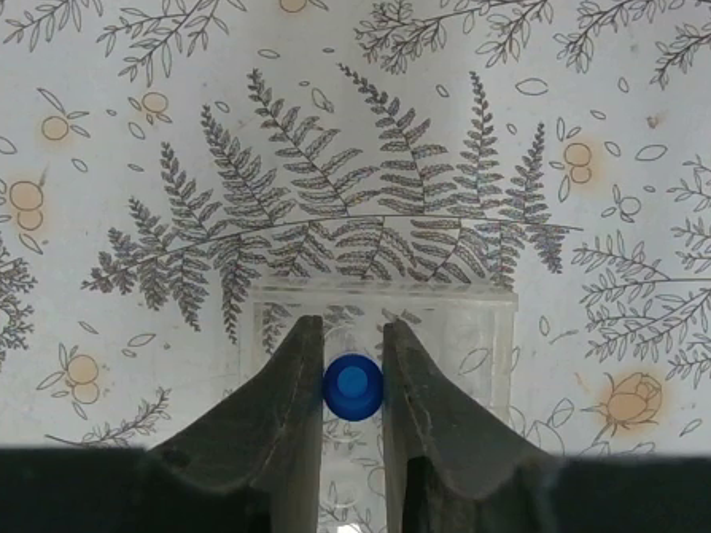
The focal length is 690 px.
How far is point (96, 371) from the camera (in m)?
0.226
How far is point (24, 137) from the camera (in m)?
0.224
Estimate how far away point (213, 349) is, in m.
0.227
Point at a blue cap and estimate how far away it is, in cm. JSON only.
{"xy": [353, 381], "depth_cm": 13.8}
